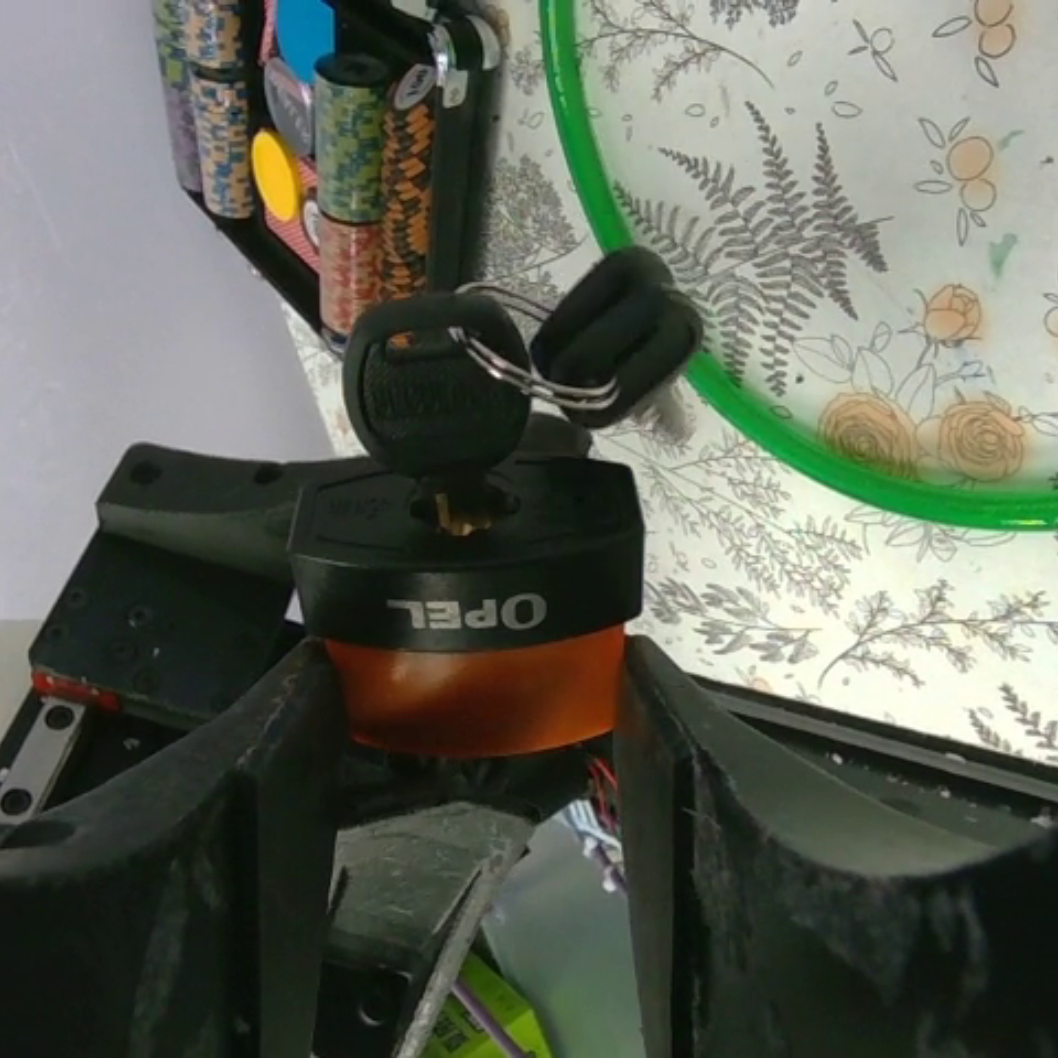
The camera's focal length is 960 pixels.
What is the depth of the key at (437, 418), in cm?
12.2
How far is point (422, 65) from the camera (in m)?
0.383
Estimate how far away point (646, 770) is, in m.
0.117
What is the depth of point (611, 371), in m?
0.125
